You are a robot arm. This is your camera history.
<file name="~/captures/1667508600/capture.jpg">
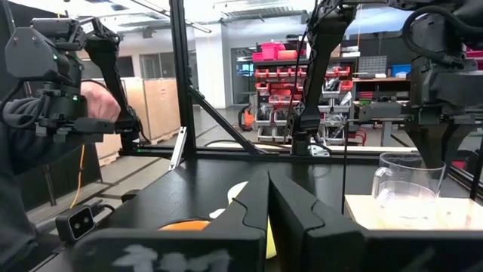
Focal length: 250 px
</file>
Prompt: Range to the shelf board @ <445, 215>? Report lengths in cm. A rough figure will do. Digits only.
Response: 36

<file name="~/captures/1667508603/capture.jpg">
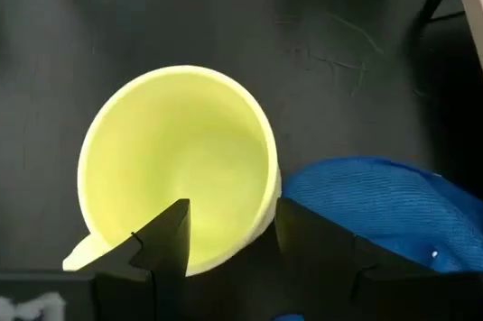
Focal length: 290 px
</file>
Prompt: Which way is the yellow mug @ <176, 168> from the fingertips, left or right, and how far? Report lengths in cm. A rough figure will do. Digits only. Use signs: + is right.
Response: -3

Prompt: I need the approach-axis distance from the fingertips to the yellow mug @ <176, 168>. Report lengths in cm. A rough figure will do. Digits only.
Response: 7

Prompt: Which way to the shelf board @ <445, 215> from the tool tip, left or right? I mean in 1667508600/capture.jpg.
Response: right

